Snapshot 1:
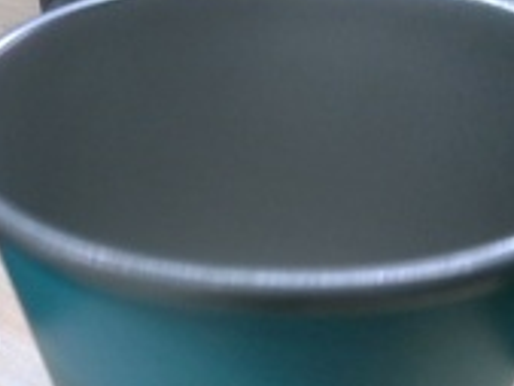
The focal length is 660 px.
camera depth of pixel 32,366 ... 19 centimeters.
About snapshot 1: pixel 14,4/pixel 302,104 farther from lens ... Pixel 14,4.
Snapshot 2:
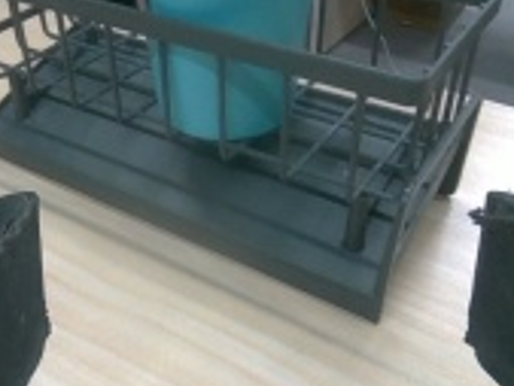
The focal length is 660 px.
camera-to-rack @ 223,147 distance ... 27 centimeters.
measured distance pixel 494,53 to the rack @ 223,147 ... 181 centimeters.
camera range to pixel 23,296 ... 9 centimeters.
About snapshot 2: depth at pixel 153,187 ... 30 centimeters.
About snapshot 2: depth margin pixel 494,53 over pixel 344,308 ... 164 centimeters.
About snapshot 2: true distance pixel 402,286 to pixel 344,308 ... 3 centimeters.
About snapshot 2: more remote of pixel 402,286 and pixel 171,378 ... Pixel 402,286.
